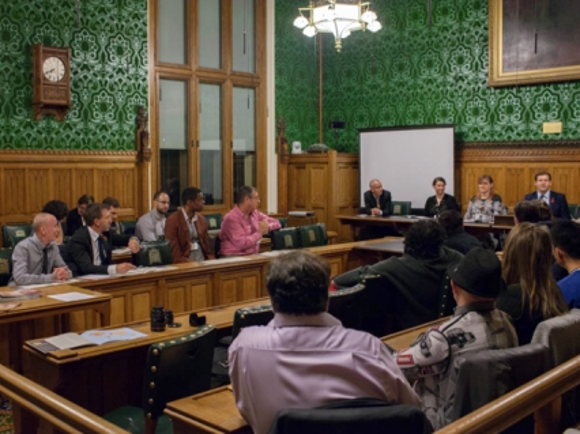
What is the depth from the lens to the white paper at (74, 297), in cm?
486.7
